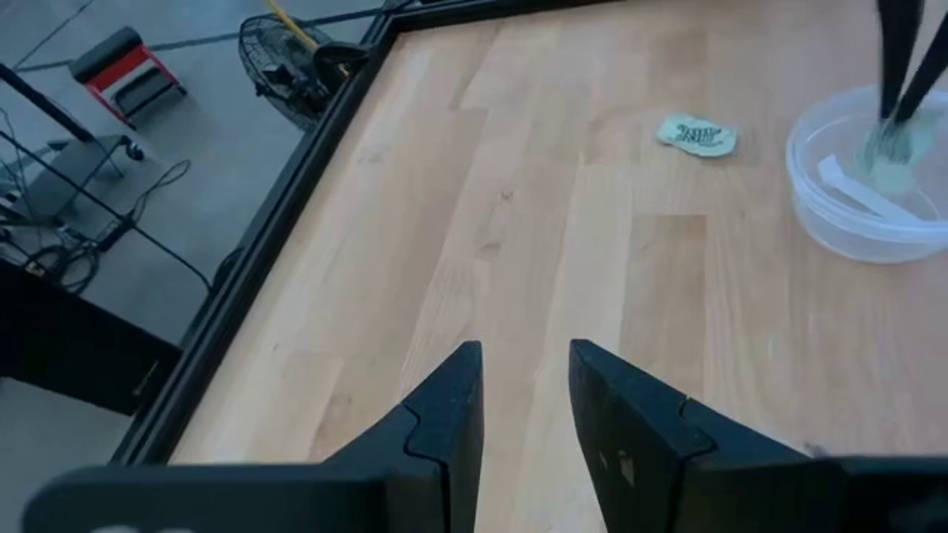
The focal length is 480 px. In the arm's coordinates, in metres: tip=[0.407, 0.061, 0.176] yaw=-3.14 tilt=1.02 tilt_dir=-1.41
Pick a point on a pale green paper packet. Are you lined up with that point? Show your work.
Pale green paper packet: pixel (705, 139)
Where the gripper would land if lowered vertically: (587, 509)
Error right in the image ≈ 0.121 m
Error up in the image ≈ 0.244 m
Image right, in the arm's axes = (cos(yaw), sin(yaw)) = (cos(-3.14), sin(-3.14)) = (-1.000, -0.002)
Image up, in the arm's axes = (-sin(yaw), cos(yaw)) = (0.002, -1.000)
Move = error right * image right + error up * image up = 0.121 * (-1.000, -0.002) + 0.244 * (0.002, -1.000) = (-0.121, -0.244) m
New position = tip + move = (0.407, 0.061) + (-0.121, -0.244) = (0.286, -0.183) m
Distance to move = sqrt((-0.121)^2 + (-0.244)^2) = 0.272 m
Lined up (within 0.02 m)? 0.272 >= 0.02, so no
